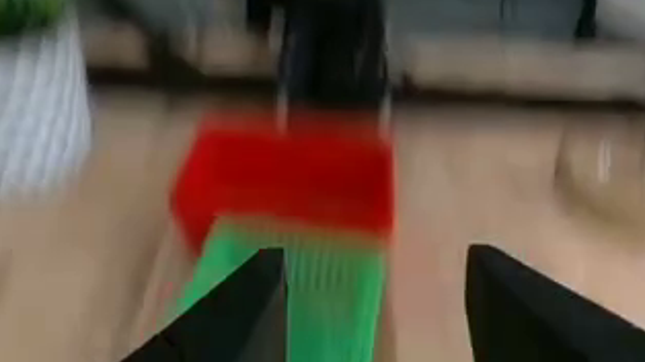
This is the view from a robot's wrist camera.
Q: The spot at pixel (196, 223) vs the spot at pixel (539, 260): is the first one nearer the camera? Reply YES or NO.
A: YES
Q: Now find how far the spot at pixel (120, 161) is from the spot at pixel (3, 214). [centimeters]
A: It comes to 11.3 centimeters.
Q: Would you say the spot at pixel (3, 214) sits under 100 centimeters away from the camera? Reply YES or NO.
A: YES
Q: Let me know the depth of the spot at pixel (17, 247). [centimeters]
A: Somewhere near 50.4 centimeters.
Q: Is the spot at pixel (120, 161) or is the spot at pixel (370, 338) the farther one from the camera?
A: Farther: the spot at pixel (120, 161)
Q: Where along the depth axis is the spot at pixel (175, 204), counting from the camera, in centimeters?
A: Close to 44.5 centimeters.
